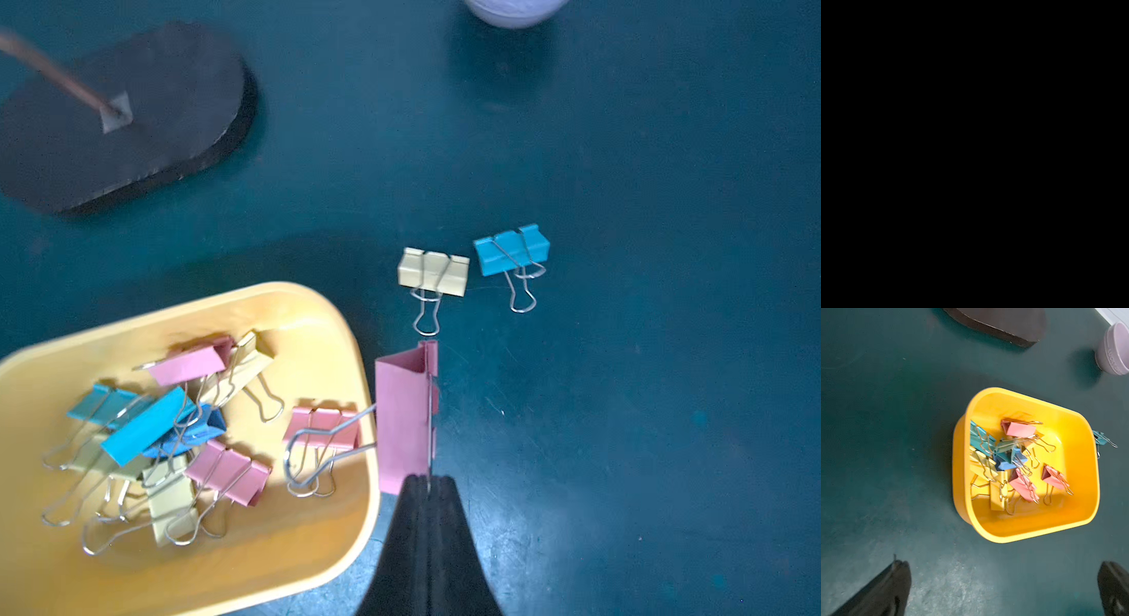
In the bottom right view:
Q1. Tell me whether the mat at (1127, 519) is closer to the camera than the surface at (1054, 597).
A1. No.

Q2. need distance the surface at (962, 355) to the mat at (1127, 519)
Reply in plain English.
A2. From the surface at (962, 355) to the mat at (1127, 519) it is 51.0 centimeters.

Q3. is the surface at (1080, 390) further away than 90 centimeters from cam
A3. No.

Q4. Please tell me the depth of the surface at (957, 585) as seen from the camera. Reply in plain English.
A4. From where the picture was taken, the surface at (957, 585) is about 24.6 centimeters away.

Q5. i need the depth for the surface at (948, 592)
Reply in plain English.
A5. The surface at (948, 592) has a depth from the camera of 24.1 centimeters.

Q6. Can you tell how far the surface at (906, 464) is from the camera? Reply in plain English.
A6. The distance between the camera and the surface at (906, 464) comes out to 23.5 centimeters.

